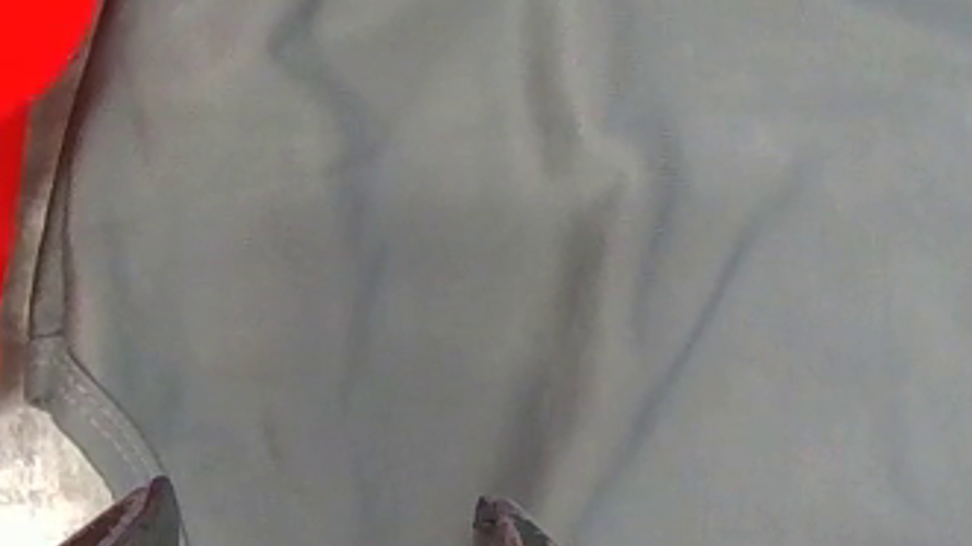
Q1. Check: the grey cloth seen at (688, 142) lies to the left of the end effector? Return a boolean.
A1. False

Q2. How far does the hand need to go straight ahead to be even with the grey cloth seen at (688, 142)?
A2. 0.139 m in the pointing direction.

